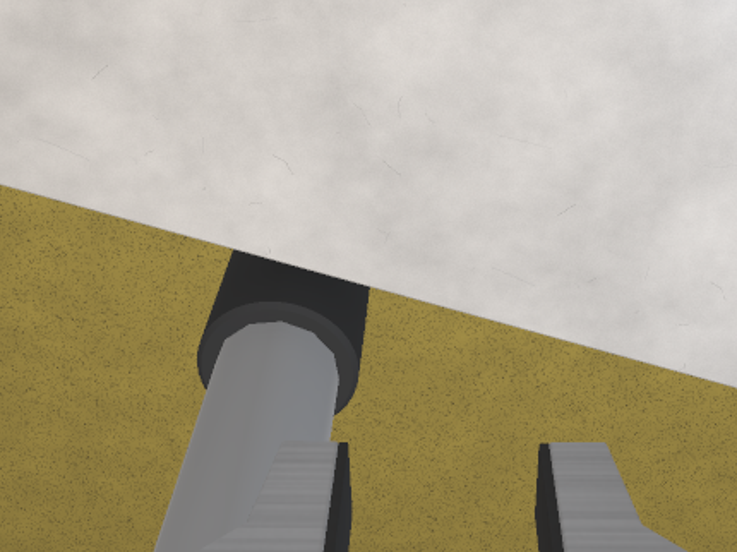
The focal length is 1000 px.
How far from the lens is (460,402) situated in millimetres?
1549

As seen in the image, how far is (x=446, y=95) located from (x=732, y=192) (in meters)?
0.155

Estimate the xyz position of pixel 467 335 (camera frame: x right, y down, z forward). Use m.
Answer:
(0.147, 0.088, 1.479)

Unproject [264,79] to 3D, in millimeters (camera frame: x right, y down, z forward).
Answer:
(-50, -95, 482)

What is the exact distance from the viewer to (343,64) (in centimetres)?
47.4

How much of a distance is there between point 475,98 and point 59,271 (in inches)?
43.72

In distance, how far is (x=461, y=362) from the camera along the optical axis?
1.507 meters

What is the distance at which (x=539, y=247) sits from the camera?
1.711ft

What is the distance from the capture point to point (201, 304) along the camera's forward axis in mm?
1482

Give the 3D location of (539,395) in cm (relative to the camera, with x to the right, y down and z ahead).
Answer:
(26.4, 18.4, 153.1)

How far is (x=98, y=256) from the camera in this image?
1448 mm

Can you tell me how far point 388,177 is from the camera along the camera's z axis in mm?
505

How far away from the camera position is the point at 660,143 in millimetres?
484

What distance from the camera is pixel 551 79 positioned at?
47.1 centimetres
